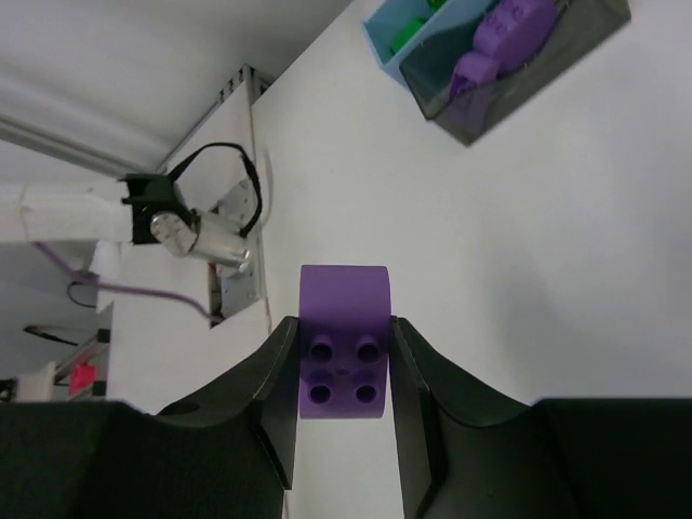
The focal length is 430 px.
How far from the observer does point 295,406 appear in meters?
0.122

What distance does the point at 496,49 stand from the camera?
1.147 feet

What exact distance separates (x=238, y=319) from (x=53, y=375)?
739 millimetres

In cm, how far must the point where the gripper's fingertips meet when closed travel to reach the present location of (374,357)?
1.5

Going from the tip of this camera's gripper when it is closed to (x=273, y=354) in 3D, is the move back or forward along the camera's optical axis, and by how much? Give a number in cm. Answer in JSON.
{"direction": "back", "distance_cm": 4.4}

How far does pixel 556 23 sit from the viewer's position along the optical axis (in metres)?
0.351

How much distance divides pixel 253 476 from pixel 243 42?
781 millimetres

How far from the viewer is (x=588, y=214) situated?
1.017ft

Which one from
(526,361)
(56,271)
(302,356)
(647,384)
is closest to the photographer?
(302,356)

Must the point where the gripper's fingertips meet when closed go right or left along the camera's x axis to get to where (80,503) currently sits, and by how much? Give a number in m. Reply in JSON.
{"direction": "left", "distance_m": 0.018}

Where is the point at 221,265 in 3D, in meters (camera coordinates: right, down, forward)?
(-0.188, 0.001, 0.603)

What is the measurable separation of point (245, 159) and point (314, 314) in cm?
52.7

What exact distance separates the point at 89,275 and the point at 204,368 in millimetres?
900

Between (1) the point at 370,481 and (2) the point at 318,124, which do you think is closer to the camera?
(1) the point at 370,481

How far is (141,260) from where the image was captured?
863 millimetres

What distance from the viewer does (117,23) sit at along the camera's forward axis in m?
0.656

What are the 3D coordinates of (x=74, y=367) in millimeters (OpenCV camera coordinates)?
(-638, 233, 959)

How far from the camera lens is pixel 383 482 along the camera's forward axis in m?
0.376

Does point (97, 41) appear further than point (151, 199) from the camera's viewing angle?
Yes

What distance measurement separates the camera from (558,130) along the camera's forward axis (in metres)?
0.339

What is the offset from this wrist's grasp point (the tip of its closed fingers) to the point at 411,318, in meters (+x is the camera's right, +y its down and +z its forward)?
(0.056, 0.028, 0.247)

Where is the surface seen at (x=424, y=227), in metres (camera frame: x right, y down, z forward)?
(0.067, -0.036, 0.407)

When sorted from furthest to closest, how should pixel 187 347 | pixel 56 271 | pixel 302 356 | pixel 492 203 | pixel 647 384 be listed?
1. pixel 56 271
2. pixel 187 347
3. pixel 492 203
4. pixel 647 384
5. pixel 302 356

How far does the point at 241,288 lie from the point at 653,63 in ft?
1.619

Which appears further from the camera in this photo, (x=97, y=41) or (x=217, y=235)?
(x=97, y=41)

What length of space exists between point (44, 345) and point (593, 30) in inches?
83.24

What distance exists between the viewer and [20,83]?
0.724m
